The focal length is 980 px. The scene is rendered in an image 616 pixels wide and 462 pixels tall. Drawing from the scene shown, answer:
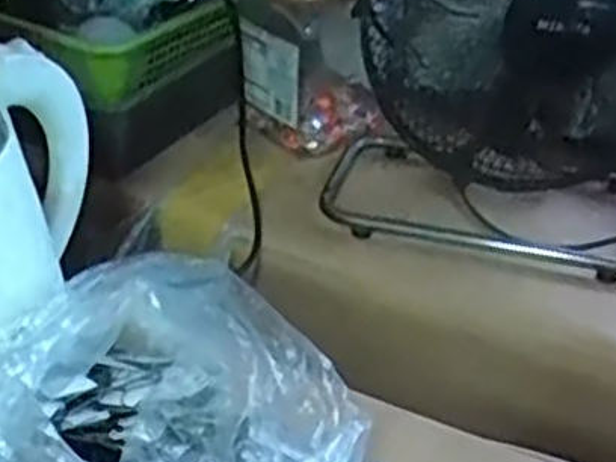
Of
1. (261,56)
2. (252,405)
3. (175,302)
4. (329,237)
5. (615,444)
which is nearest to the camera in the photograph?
(252,405)

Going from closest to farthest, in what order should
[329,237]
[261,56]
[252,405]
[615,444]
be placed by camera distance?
[252,405] < [615,444] < [329,237] < [261,56]

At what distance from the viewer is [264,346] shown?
0.596 m

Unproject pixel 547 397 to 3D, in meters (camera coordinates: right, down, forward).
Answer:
(0.190, 0.134, 0.794)

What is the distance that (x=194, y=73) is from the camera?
970 millimetres

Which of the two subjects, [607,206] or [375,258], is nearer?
[375,258]

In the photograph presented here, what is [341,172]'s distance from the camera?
975mm

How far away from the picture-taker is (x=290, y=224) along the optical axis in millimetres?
896

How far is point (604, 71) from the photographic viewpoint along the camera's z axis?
0.760 m

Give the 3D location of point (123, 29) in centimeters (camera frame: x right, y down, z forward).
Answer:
(-17.7, -19.1, 94.3)

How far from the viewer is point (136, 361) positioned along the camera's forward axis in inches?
25.25

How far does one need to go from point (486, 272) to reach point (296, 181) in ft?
0.706

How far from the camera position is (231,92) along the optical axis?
98.5cm

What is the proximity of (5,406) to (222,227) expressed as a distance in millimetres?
397

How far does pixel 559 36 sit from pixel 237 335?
325 mm

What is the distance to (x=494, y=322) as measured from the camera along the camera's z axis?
0.787 m

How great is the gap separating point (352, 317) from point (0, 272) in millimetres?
333

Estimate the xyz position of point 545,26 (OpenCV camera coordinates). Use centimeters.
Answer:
(16.5, -14.2, 72.8)

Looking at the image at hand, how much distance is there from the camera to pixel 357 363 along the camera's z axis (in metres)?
0.868

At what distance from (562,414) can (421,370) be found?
4.64 inches

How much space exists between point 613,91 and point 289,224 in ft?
0.946

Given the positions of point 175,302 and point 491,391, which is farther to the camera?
point 491,391
